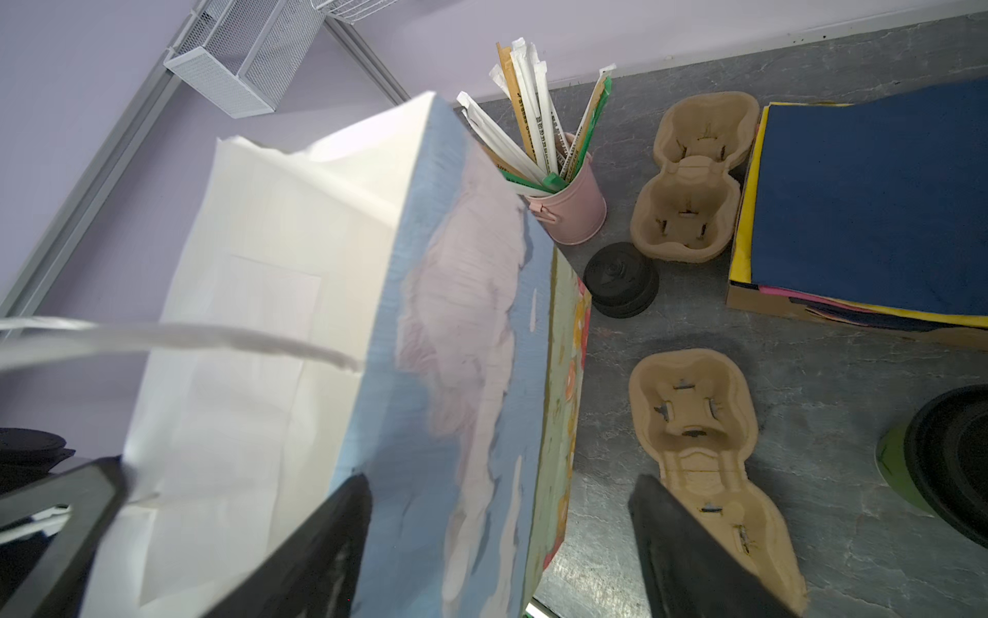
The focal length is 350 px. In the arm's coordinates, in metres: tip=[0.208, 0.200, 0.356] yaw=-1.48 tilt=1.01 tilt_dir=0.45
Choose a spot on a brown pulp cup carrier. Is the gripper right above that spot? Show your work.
Brown pulp cup carrier: at (687, 202)
Going straight down, the gripper lands at: (656, 479)
Gap right in the image ≈ 0.095 m
Gap up in the image ≈ 0.284 m
Image right, in the arm's axes = (cos(yaw), sin(yaw)) = (cos(-1.48), sin(-1.48)) = (0.091, -0.996)
Image up, in the arm's axes = (-sin(yaw), cos(yaw)) = (0.996, 0.091)
Move = gap right × image right + gap up × image up = 0.095 × (0.091, -0.996) + 0.284 × (0.996, 0.091) = (0.292, -0.069) m
New position = tip + move = (0.208, 0.200) + (0.292, -0.069) = (0.500, 0.131) m
Distance to move = √(0.292² + (-0.069)²) = 0.300 m
Lined up (within 0.02 m)? 0.300 ≥ 0.02, so no
